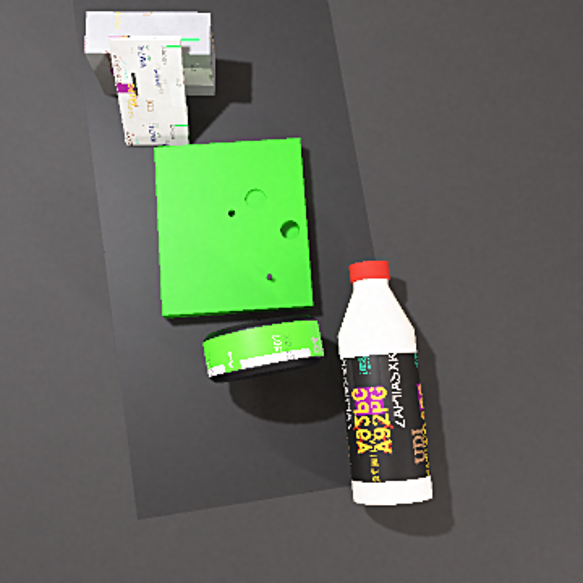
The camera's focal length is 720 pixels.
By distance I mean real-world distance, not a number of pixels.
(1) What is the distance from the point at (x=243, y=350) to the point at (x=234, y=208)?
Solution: 0.13 m
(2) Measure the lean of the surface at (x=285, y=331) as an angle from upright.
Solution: 67°
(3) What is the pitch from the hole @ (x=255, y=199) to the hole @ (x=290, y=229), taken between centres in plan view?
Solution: 0.04 m
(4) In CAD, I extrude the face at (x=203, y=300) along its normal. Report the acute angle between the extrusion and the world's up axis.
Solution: 0°
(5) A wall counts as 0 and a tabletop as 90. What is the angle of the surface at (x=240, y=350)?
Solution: 67°
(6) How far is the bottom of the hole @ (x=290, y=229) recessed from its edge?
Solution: 0.01 m
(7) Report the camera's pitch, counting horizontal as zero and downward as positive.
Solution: 81°
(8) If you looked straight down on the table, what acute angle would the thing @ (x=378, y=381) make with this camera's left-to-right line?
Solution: 85°
